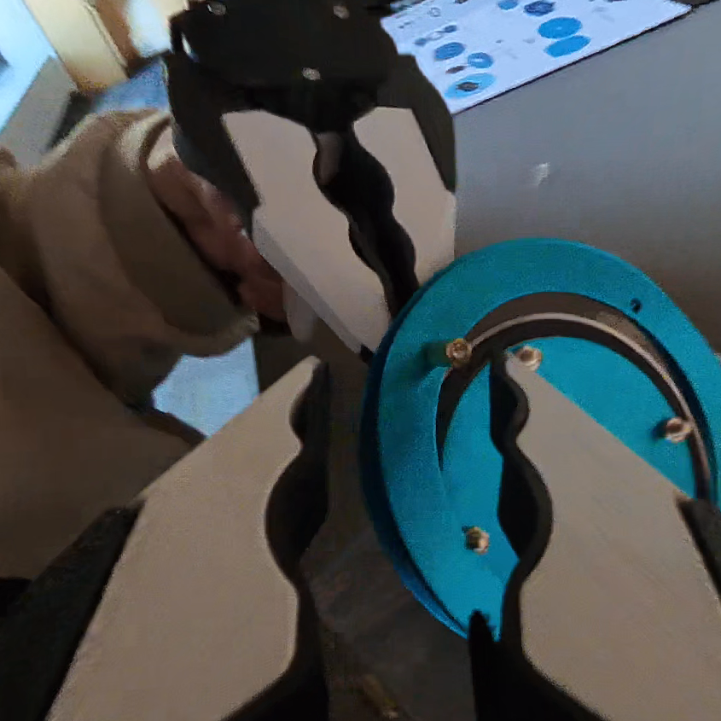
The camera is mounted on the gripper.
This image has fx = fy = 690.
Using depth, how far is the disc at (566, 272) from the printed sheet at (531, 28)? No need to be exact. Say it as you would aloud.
Fifty centimetres

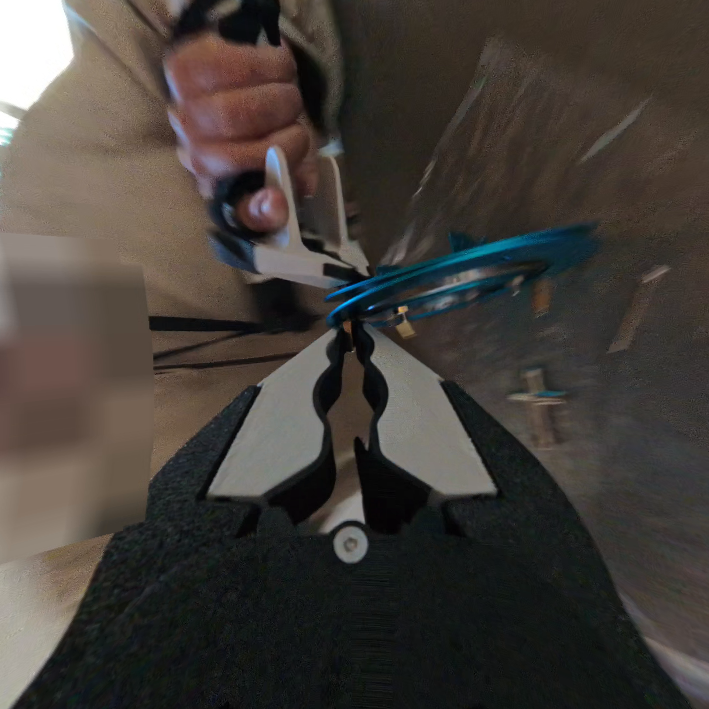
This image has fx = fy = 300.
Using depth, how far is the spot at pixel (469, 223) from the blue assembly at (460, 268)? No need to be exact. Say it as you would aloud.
Eleven centimetres

